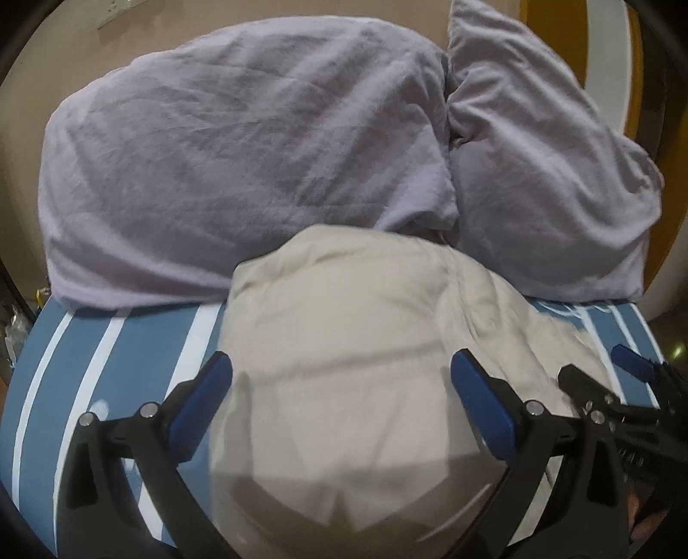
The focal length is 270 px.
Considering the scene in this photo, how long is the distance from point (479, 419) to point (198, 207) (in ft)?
0.83

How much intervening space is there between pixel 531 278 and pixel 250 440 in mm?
340

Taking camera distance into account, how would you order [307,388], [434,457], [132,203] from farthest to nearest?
[132,203] > [307,388] > [434,457]

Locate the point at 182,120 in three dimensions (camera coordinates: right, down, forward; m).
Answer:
(-0.143, -0.143, 0.171)

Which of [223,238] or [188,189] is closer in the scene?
[188,189]

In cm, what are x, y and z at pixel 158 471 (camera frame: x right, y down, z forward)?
(-4.6, 4.8, 4.1)

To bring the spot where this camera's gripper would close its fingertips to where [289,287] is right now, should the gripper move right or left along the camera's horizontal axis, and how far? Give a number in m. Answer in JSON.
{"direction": "left", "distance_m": 0.030}

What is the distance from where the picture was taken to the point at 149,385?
0.626 ft

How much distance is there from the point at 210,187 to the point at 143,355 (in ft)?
0.61

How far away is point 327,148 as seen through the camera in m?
0.21

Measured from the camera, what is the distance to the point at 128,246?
211 mm

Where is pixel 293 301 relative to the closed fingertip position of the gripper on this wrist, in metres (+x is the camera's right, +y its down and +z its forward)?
(-0.026, -0.024, 0.011)

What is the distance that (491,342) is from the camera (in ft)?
0.43

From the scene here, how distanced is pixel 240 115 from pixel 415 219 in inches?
7.59

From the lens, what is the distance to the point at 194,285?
9.79 inches

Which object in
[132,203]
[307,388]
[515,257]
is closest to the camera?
[307,388]

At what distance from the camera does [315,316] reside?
0.13 meters

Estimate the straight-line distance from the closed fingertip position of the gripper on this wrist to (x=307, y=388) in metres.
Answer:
0.03

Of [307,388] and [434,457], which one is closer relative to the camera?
[434,457]

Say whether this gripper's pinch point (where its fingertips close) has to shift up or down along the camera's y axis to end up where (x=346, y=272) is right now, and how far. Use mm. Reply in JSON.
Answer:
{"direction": "up", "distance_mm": 39}

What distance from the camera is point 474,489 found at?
7.8 cm

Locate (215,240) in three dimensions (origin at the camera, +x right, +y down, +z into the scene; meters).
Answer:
(-0.121, -0.039, 0.228)

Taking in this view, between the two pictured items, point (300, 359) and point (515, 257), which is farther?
point (515, 257)

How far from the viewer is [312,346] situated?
4.82 inches

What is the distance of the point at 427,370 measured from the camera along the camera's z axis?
116mm

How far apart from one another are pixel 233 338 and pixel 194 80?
224 millimetres

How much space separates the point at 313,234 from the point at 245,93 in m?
0.15
